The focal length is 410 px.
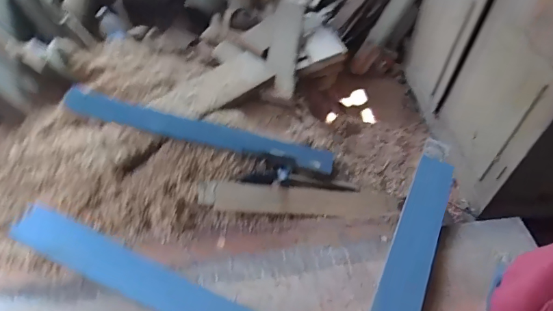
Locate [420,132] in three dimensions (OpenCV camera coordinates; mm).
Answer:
(689, -105, 1901)

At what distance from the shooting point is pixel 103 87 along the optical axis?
1.709 meters

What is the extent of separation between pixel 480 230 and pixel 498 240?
5.1cm

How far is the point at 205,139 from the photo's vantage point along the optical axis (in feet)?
4.589

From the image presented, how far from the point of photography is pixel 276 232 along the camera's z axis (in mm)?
1364

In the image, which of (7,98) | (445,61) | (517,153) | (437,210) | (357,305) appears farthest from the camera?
(445,61)

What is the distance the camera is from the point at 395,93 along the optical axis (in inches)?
86.91

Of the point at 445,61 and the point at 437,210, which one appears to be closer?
the point at 437,210

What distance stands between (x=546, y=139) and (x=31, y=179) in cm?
172.2

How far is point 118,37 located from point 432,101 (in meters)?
1.458

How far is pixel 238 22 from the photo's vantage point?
2075 millimetres

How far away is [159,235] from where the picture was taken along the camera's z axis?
1.381m

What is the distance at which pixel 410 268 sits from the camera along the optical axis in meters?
1.024

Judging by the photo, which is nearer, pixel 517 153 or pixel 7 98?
pixel 517 153

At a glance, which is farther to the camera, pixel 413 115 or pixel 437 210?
pixel 413 115

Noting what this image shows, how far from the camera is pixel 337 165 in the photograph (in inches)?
61.64

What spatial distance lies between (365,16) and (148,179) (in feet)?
4.570

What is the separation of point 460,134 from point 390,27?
2.402 feet

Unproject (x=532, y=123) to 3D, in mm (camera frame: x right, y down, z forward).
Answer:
(809, -100, 1243)

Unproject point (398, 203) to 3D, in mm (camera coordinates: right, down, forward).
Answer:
(490, 192, 1582)

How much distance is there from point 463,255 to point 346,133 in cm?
78.8

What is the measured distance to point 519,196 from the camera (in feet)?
4.738

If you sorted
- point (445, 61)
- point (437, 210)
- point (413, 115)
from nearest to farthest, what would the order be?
point (437, 210) < point (445, 61) < point (413, 115)
